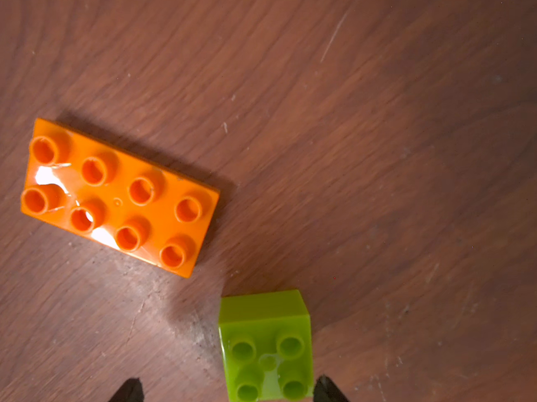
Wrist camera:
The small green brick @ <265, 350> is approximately 3.2 cm in width.
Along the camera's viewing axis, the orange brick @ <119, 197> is 9.9 cm out.
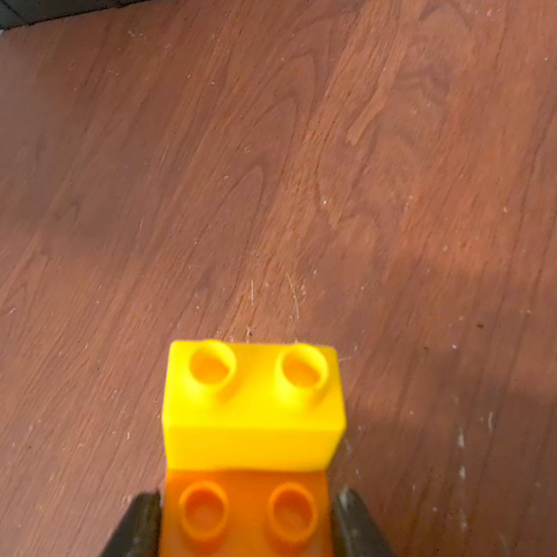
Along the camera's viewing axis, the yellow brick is 8.6 cm out.
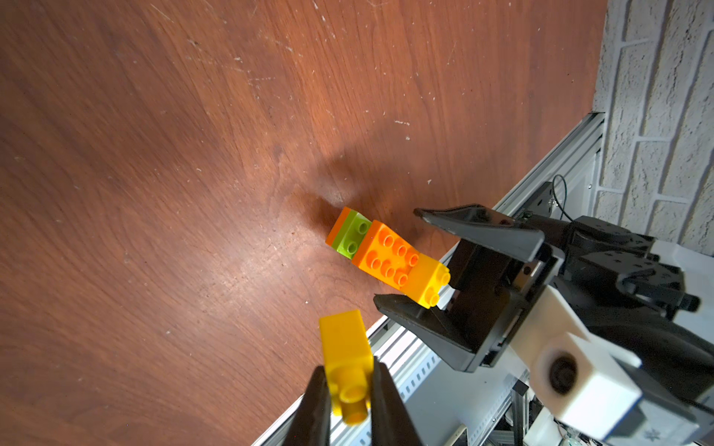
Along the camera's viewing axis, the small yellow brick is 7.7 cm out.
